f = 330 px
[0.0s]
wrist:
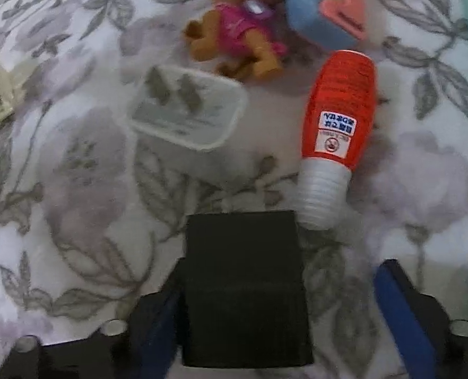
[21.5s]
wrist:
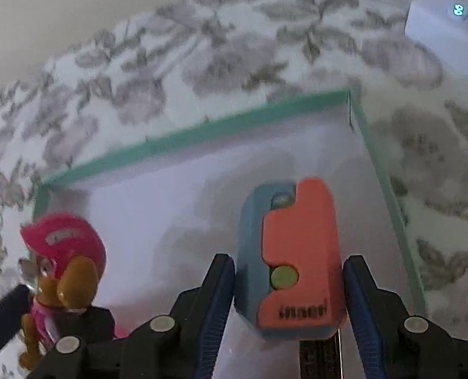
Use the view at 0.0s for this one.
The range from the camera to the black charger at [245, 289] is 3.8 inches.
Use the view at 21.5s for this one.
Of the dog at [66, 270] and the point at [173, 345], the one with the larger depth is the dog at [66, 270].
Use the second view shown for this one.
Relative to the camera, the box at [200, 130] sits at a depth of 7.6 inches.
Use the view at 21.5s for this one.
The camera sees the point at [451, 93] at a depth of 7.0 inches.
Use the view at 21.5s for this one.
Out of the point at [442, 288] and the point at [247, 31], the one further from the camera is the point at [247, 31].
